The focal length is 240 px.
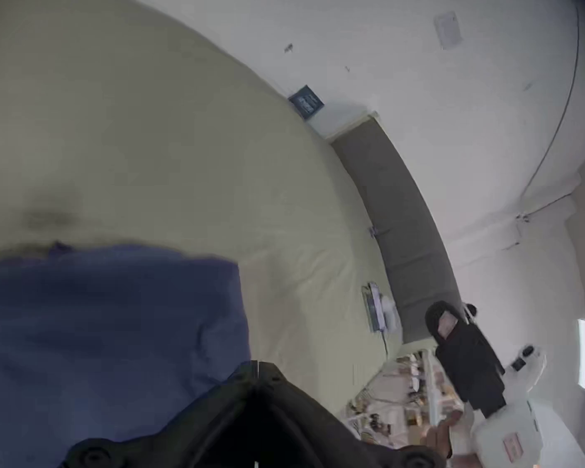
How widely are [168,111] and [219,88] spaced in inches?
9.56

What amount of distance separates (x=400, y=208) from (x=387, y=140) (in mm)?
388

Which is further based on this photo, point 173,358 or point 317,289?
point 317,289

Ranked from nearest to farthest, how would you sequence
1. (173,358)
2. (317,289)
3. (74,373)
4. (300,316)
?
1. (74,373)
2. (173,358)
3. (300,316)
4. (317,289)

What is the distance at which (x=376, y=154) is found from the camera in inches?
44.67

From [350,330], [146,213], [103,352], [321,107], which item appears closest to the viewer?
[103,352]

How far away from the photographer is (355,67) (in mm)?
975

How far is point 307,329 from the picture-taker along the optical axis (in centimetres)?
35.3

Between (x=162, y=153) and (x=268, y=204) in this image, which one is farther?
(x=268, y=204)

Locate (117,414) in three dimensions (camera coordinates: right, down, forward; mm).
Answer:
(-113, 117, 92)

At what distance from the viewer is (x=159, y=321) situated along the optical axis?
156 mm

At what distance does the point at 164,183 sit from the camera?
0.227 m

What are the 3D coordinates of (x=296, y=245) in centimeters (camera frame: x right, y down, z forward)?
(0.7, 2.1, 42.6)

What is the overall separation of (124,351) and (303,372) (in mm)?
258

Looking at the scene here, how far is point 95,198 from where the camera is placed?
152 mm

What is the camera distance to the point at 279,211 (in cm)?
42.2

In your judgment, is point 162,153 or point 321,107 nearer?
point 162,153

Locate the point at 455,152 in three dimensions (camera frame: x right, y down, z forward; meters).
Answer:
(1.460, -0.767, 1.730)

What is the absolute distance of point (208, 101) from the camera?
39.5 centimetres

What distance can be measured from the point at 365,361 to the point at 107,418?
57.8 centimetres

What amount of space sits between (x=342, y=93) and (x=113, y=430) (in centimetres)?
140.9

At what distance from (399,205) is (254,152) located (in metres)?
0.796

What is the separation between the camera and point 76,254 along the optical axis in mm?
121
